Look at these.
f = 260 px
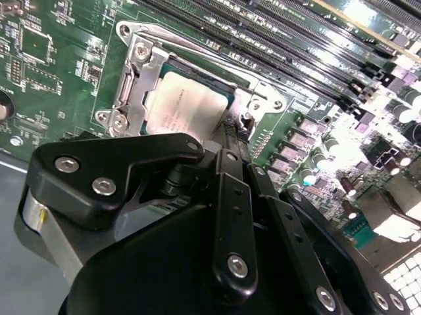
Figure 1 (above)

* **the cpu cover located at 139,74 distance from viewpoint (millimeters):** 146
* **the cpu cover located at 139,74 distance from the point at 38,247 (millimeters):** 101
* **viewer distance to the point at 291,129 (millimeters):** 162
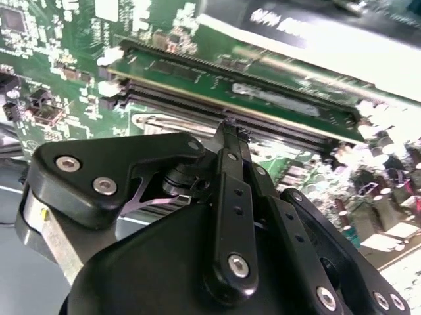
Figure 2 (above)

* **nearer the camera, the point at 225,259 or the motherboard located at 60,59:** point at 225,259
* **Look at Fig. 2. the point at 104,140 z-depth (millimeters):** 88
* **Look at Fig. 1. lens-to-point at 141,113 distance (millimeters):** 156
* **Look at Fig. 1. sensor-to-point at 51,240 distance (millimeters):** 70
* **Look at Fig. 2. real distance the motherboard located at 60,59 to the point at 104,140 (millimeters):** 102
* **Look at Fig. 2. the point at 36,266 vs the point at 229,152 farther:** point at 36,266
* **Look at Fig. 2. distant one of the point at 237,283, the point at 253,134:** point at 253,134
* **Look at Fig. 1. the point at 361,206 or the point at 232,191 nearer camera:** point at 232,191
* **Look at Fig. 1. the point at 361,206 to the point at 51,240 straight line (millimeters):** 188
